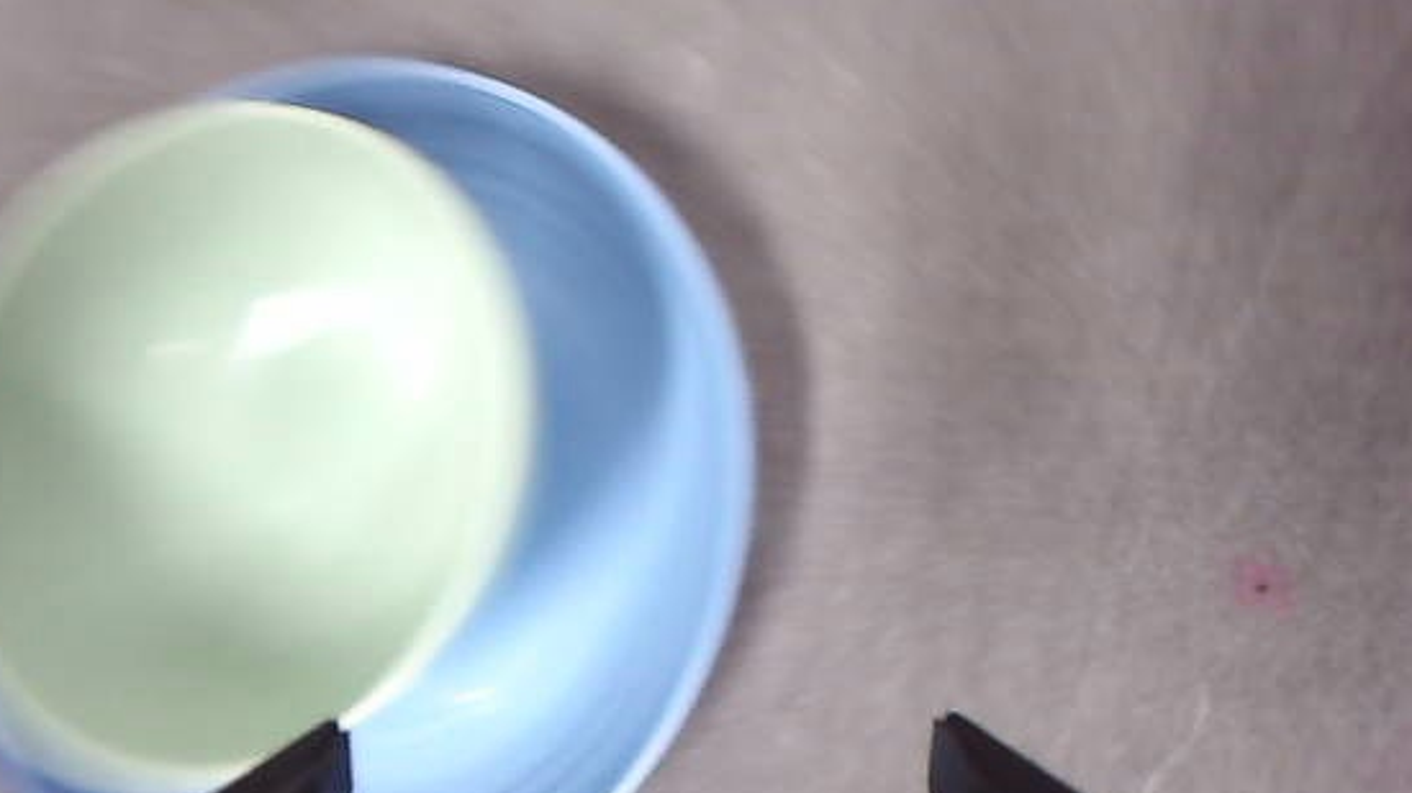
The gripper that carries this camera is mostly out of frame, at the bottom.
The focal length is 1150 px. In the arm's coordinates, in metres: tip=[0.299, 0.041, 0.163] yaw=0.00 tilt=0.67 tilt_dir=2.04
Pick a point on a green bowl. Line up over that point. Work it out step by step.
Green bowl: at (222, 434)
Spot straight below the gripper: (849, 746)
Gap right in the image ≈ -0.156 m
Gap up in the image ≈ 0.076 m
Image right, in the arm's axes = (cos(yaw), sin(yaw)) = (cos(0.00), sin(0.00)) = (1.000, 0.000)
Image up, in the arm's axes = (-sin(yaw), cos(yaw)) = (0.000, 1.000)
Move = gap right · image right + gap up · image up = -0.156 · (1.000, 0.000) + 0.076 · (0.000, 1.000) = (-0.156, 0.076) m
Target = tip + move = (0.299, 0.041) + (-0.156, 0.076) = (0.143, 0.117) m
Length of the move = √((-0.156)² + 0.076²) = 0.174 m
Lined up before moving (within 0.02 m)? 0.174 ≥ 0.02, so no
